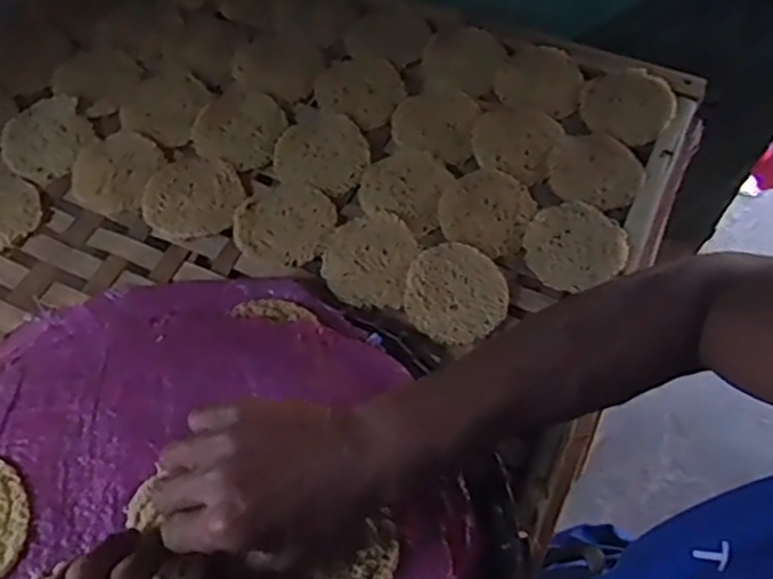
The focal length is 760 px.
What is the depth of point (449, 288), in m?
0.58
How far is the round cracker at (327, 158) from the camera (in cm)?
65.2
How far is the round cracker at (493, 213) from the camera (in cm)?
61.9
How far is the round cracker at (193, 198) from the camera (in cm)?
63.1
